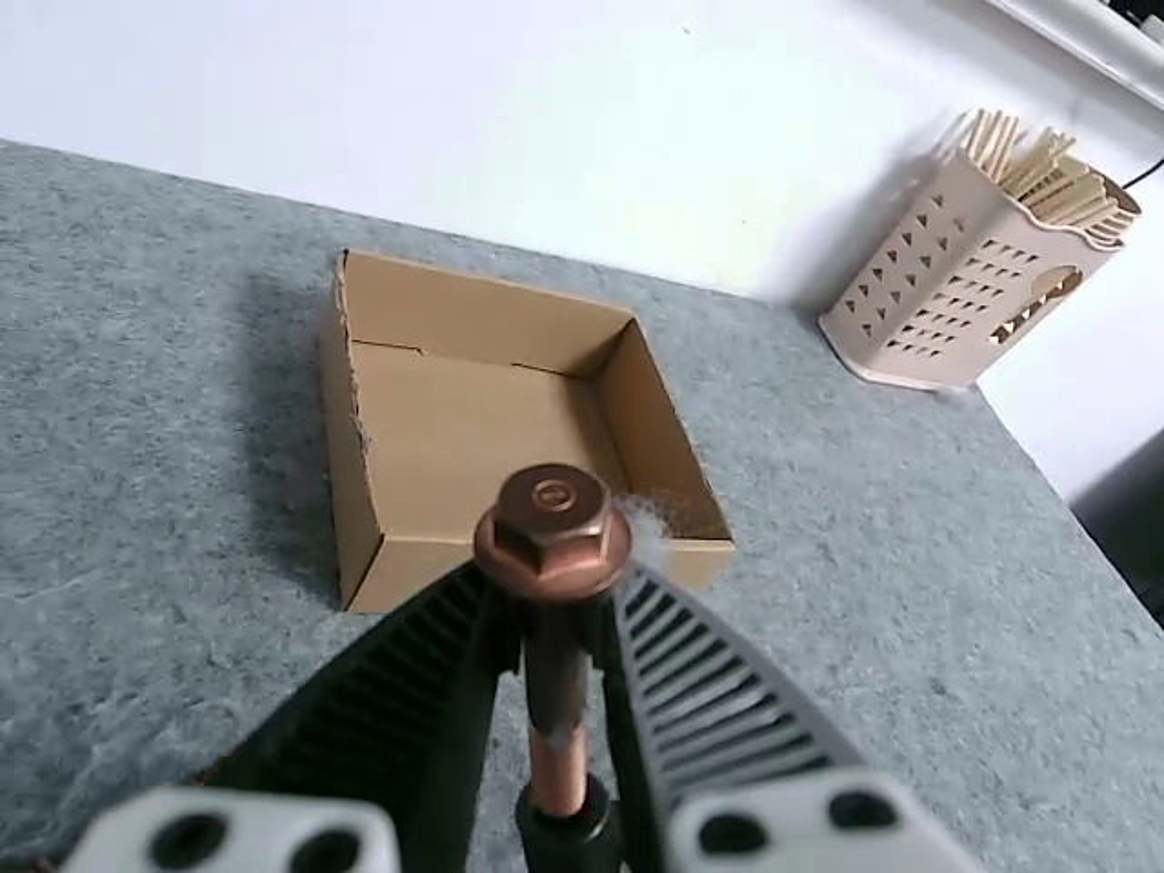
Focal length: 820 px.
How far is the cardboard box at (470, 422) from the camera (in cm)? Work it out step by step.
Real size ≈ 16.1 cm
Endpoints: (328, 434), (671, 406)
Size in pixels = √((671 − 328)² + (434 − 406)²) = 344 px
Depth = focal length × real size / size in pixels = 820 × 16.1 / 344 = 38.4 cm
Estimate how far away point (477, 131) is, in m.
0.449
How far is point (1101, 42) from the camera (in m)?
0.499
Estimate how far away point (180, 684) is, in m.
0.256
